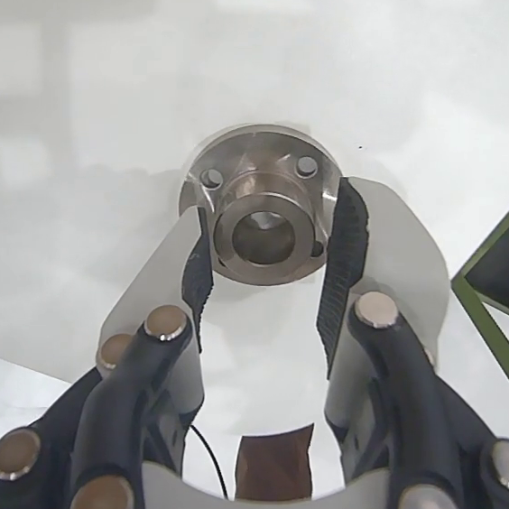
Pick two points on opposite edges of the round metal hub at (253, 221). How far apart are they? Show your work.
Actual span: about 4.9 cm
Edge pixels: (243, 283), (271, 124)
Span in the image = sqrt((271 - 243)^2 + (283 - 124)^2) = 161 px
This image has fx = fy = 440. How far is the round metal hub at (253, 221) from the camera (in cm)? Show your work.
Distance = focal length * actual span / span in the image = 440 * 4.9 / 161 = 13.4 cm
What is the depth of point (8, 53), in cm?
12.6
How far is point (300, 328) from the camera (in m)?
0.169
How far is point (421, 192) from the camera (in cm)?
14.2
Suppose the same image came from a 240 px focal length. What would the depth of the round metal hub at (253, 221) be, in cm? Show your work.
Distance = focal length * actual span / span in the image = 240 * 4.9 / 161 = 7.3 cm
